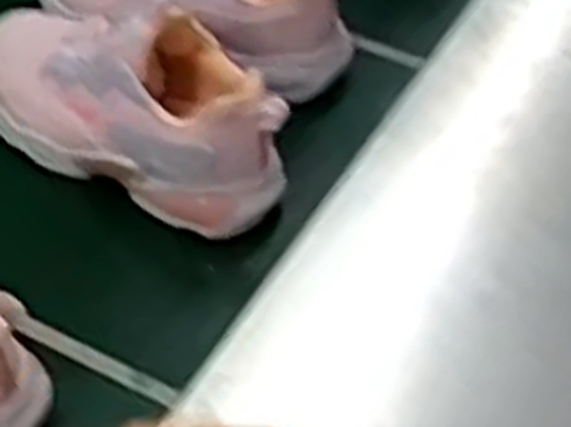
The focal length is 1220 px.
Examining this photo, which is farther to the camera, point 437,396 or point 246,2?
point 246,2

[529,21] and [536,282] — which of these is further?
[529,21]

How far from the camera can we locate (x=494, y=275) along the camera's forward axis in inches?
25.75

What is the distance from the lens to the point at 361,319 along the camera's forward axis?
623mm

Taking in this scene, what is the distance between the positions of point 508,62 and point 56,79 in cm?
28.3

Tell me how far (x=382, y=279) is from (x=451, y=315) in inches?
1.56

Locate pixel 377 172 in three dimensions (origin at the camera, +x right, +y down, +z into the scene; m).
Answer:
(0.052, -0.023, 0.705)

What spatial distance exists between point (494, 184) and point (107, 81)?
0.223m

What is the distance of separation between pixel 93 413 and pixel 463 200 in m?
0.230

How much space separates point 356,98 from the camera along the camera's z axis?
0.791 m

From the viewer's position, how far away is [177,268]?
0.750 meters

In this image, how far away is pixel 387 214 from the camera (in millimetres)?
663

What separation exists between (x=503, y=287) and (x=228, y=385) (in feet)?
0.524

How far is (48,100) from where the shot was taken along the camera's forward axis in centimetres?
71.0

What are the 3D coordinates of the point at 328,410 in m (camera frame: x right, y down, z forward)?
(0.021, 0.097, 0.603)

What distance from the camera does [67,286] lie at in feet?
4.329

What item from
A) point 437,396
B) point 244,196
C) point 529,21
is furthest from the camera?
point 529,21

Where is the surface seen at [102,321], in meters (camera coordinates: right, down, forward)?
(-0.201, 0.118, 1.326)

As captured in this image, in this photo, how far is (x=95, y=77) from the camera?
0.682 metres

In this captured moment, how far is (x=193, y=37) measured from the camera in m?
0.692

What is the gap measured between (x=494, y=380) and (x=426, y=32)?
393 millimetres

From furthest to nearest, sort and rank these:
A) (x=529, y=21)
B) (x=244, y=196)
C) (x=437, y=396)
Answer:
(x=529, y=21)
(x=244, y=196)
(x=437, y=396)
